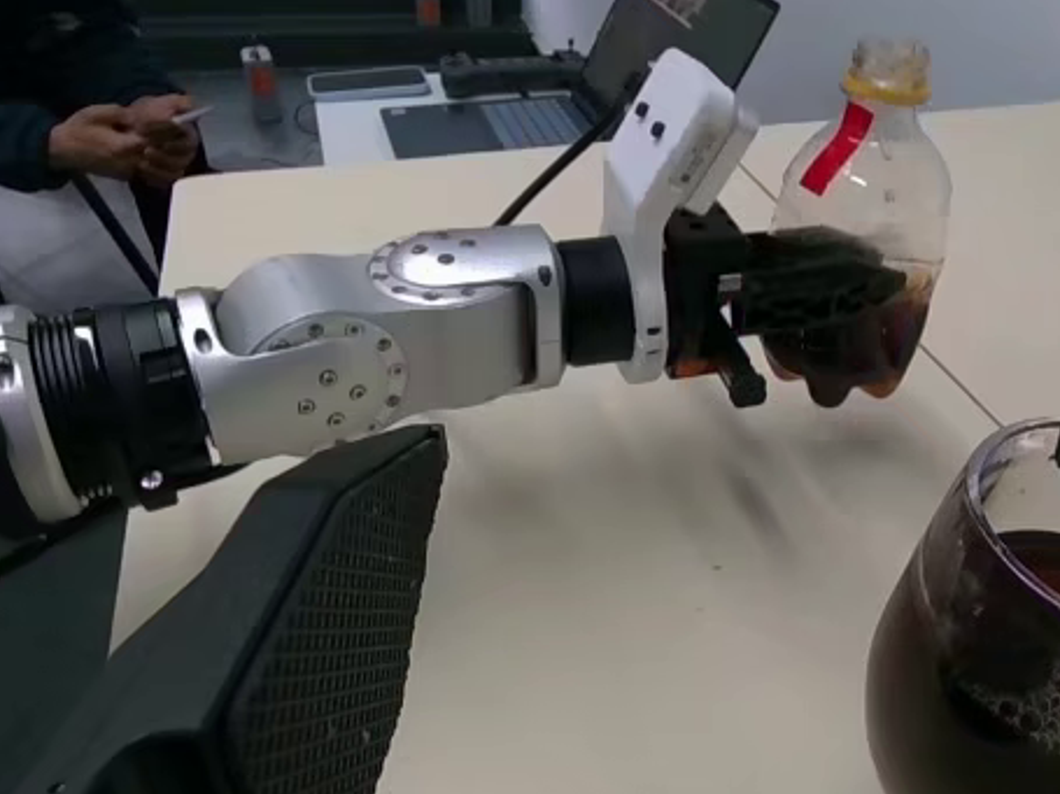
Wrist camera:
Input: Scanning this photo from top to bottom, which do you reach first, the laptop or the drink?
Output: The laptop.
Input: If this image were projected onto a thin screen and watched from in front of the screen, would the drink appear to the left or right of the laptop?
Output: Right.
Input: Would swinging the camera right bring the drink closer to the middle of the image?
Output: Yes.
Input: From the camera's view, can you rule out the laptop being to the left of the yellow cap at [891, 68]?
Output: No.
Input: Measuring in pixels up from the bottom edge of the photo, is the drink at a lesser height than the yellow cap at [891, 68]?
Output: Yes.
